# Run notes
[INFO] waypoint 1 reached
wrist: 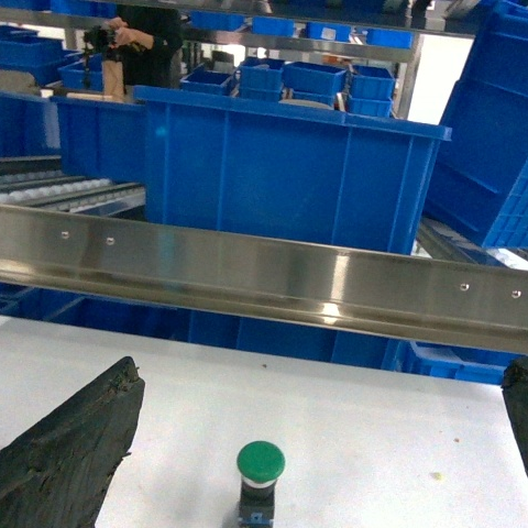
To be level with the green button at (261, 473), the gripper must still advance 13.7 centimeters.
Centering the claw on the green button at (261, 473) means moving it 2.7 centimeters left and 23.3 centimeters down.
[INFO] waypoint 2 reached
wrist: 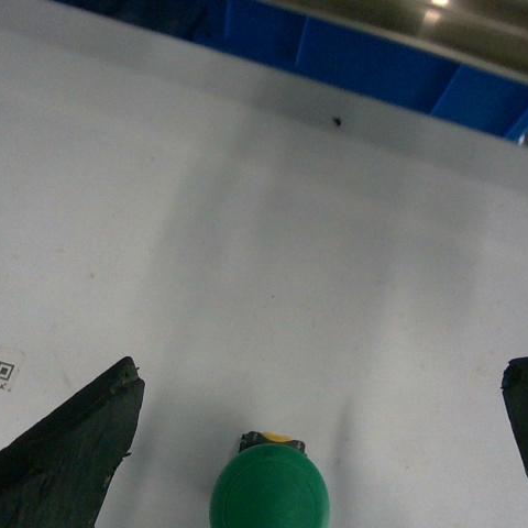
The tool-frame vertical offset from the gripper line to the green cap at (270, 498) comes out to 6.1 centimeters down.
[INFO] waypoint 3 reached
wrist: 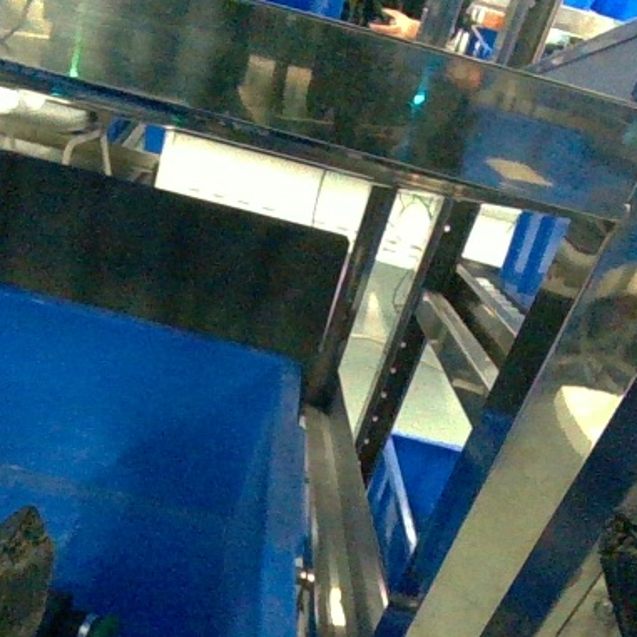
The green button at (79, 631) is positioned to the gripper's left.
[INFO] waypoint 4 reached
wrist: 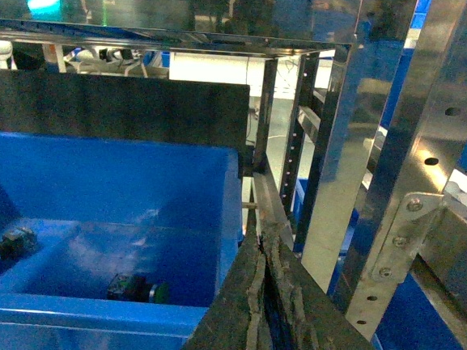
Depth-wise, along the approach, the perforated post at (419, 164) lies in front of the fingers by 19.1 centimeters.
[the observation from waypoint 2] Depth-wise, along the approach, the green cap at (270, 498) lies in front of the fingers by 0.8 centimeters.
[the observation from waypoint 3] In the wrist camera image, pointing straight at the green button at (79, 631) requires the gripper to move down.
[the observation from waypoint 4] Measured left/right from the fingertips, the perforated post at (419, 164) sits 16.8 centimeters right.
